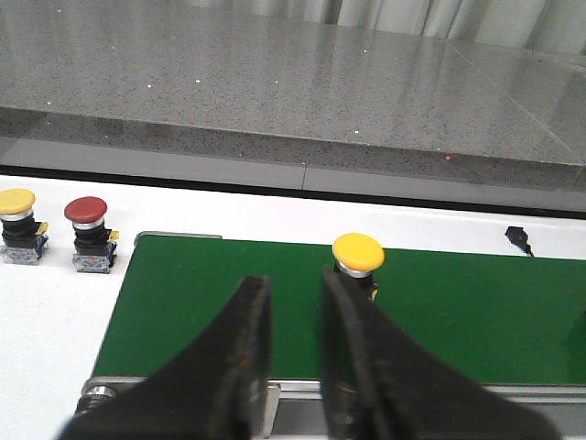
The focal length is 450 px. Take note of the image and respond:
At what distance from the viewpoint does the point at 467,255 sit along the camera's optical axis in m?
0.466

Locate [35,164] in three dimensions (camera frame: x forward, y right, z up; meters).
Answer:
(0.599, -0.342, 0.046)

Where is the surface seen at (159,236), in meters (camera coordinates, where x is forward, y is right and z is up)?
(0.429, -0.128, -0.036)

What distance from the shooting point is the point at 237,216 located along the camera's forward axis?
1.911 feet

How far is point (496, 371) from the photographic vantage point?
0.349 metres

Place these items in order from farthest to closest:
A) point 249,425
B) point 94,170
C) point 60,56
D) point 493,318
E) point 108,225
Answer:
point 60,56 > point 94,170 > point 108,225 > point 493,318 > point 249,425

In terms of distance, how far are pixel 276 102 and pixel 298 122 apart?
6.9cm

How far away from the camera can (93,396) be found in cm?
29.1

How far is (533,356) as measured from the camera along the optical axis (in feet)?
1.201

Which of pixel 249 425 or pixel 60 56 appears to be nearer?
pixel 249 425

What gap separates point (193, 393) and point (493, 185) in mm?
650

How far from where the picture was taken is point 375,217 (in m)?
0.620

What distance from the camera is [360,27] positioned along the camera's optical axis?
3.755ft

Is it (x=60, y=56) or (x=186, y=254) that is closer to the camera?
(x=186, y=254)

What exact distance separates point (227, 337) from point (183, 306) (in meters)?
0.299

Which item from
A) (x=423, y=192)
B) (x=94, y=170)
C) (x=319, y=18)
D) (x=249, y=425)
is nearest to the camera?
(x=249, y=425)

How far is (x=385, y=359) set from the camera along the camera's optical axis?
74 mm

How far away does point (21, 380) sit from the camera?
0.366 m

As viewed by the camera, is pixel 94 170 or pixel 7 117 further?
pixel 94 170

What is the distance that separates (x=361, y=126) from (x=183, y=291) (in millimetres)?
360

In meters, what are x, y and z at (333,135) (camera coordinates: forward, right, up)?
(0.597, 0.053, 0.086)

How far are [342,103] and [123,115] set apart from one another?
32.1 centimetres

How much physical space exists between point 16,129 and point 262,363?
58.8cm
